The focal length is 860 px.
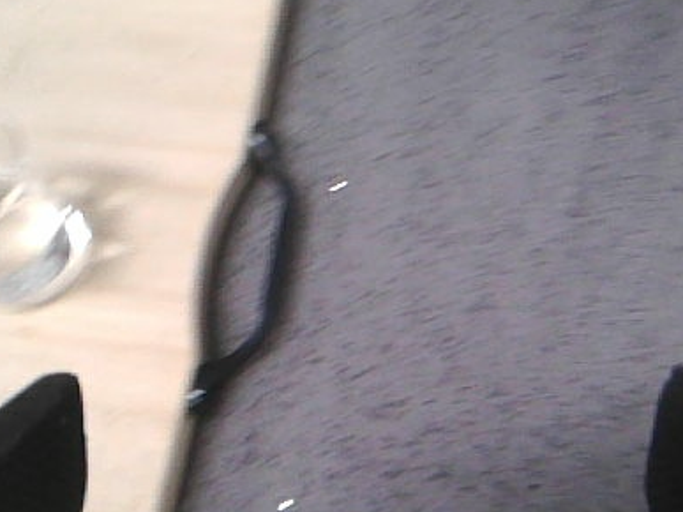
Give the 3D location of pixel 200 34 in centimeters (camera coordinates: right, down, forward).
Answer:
(-5.7, -9.0, 34.8)

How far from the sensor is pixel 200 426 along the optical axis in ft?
0.99

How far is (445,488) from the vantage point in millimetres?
288

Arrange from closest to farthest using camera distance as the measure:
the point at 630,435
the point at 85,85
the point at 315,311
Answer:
the point at 630,435, the point at 315,311, the point at 85,85

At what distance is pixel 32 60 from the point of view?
1.145 feet

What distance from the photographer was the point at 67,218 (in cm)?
31.9

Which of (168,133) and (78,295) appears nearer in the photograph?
(78,295)

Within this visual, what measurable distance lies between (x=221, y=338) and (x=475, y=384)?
0.09 metres

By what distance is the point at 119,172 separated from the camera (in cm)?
32.5

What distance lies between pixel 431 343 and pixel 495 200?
62 millimetres

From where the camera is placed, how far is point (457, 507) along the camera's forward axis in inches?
11.25

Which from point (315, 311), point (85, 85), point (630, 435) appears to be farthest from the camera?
point (85, 85)

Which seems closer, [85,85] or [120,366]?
[120,366]

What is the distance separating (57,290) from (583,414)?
18.6 cm

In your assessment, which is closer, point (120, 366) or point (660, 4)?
point (120, 366)

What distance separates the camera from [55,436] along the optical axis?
0.350 ft

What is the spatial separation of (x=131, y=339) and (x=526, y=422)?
0.14m

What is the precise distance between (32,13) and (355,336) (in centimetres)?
19.1

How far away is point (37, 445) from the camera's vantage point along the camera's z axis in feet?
0.33

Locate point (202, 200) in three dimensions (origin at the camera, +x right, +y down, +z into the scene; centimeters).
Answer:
(-5.1, -2.0, 31.8)

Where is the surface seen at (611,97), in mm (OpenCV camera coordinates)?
(110, -64, 343)

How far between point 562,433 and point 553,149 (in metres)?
0.11

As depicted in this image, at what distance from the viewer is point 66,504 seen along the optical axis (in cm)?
11.1
